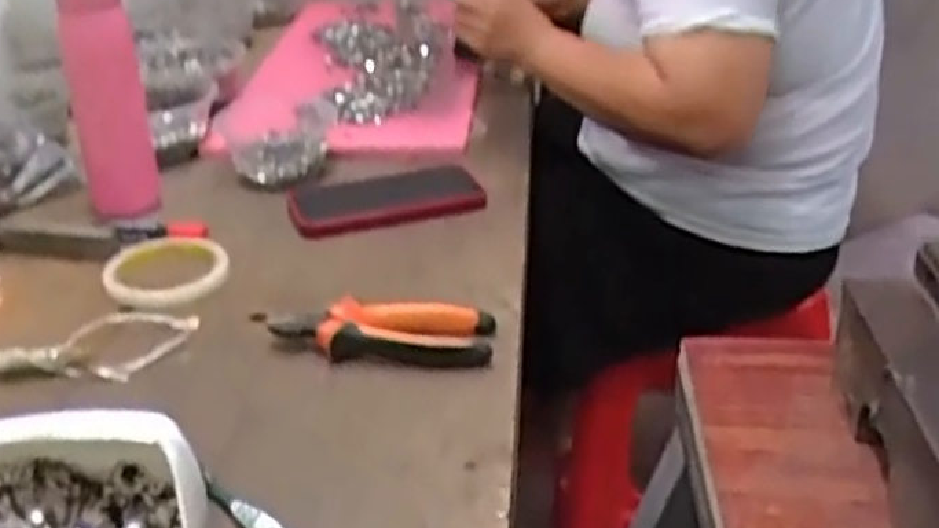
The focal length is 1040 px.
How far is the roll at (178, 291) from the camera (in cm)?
82.6
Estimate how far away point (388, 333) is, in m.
0.696
